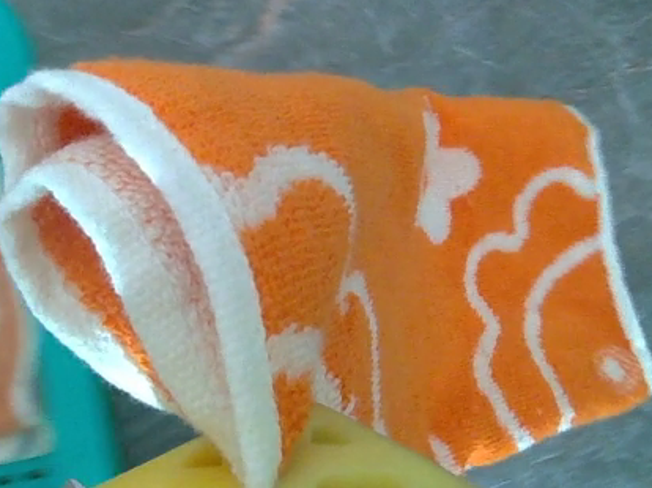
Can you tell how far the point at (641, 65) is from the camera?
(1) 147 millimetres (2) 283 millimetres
2
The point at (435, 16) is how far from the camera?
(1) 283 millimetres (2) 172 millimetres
1
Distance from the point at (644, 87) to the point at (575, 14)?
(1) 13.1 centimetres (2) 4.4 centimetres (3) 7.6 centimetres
2
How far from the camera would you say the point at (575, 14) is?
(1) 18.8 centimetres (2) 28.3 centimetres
2
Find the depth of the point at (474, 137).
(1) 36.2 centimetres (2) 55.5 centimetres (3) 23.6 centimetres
3
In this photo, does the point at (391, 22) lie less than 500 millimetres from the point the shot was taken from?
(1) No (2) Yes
2
